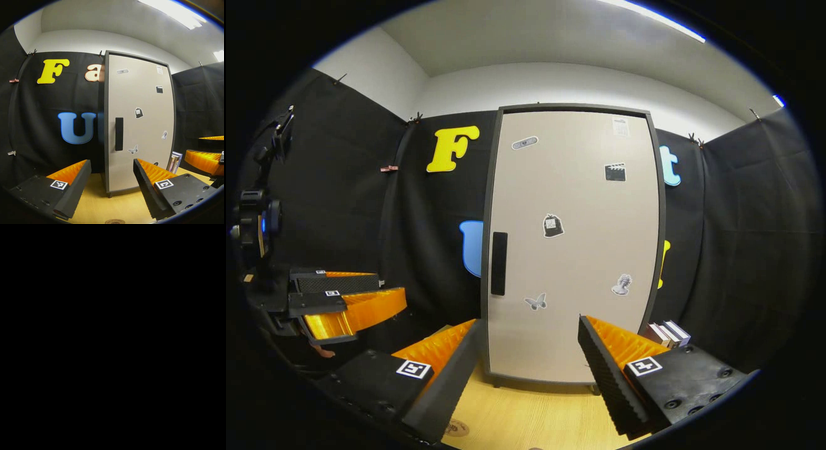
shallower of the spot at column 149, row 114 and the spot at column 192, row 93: the spot at column 149, row 114
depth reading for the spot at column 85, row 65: 88.4 centimeters
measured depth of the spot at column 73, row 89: 81.8 centimeters
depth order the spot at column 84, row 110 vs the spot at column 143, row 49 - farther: the spot at column 143, row 49
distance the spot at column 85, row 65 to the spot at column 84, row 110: 51.9 centimeters
